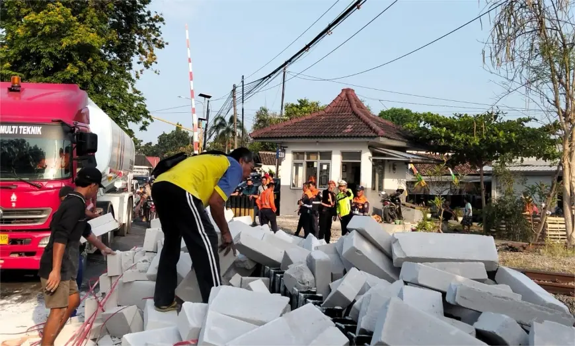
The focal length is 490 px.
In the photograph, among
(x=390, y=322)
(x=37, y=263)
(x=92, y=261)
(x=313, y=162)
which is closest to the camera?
(x=390, y=322)

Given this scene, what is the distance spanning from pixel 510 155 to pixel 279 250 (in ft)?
45.3

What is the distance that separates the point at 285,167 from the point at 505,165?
7.99m

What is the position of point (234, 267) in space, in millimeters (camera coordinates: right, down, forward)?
(-573, 1022, 5230)

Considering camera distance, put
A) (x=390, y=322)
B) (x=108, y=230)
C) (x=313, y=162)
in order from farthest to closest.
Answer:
(x=313, y=162) → (x=108, y=230) → (x=390, y=322)

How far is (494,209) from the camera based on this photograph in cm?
1424

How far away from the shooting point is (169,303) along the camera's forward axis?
437cm

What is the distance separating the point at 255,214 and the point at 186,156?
1115cm

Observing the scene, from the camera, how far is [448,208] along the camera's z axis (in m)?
16.9

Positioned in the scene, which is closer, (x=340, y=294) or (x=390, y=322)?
(x=390, y=322)

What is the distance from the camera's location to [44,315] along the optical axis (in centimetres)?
560

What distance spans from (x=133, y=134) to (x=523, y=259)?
16592mm

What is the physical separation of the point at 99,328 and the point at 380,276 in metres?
2.65

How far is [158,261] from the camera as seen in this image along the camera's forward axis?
16.8 feet

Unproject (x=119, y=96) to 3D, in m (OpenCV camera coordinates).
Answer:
(-6.81, -3.10, 19.75)

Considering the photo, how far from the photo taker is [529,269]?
8258 mm

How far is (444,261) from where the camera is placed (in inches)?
174

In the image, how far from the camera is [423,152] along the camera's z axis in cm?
2064

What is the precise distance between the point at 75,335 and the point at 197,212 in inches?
64.2

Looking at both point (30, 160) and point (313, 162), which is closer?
point (30, 160)

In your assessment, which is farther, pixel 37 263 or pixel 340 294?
pixel 37 263

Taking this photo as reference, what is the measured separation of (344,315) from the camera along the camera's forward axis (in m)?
4.01

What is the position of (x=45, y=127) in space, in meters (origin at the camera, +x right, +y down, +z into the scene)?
(-3.77, -0.71, 7.56)
